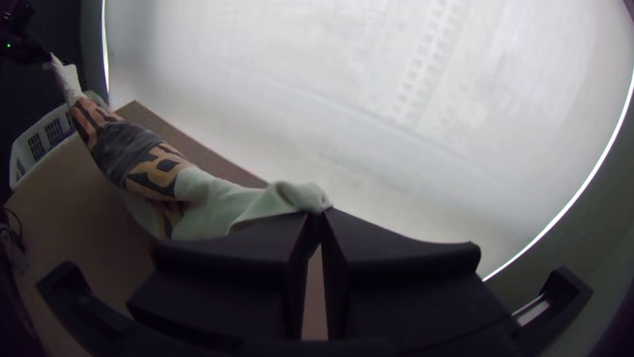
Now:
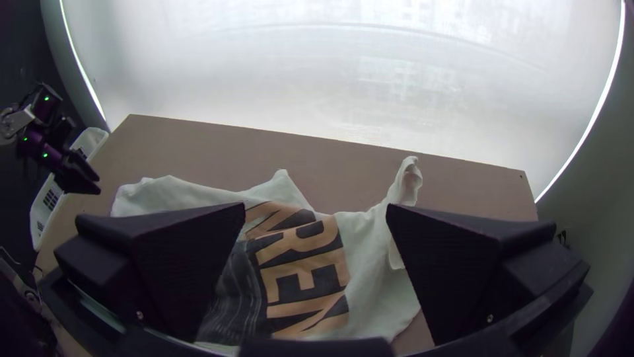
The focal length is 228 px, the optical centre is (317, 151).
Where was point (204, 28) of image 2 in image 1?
[227, 63]
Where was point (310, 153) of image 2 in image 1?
hidden
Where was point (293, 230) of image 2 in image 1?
hidden
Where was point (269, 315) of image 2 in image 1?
hidden
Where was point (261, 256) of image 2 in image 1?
hidden
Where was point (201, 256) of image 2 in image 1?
on the gripper
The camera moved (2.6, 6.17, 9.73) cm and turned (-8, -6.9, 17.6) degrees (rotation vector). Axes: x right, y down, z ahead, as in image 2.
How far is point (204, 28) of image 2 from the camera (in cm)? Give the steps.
Match in image 1: (227, 63)
Lens distortion: too large to triangulate
Depth ≈ 44.1 cm
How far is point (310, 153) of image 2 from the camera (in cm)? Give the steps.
Match in image 1: hidden, so can't triangulate
Depth ≈ 42.9 cm
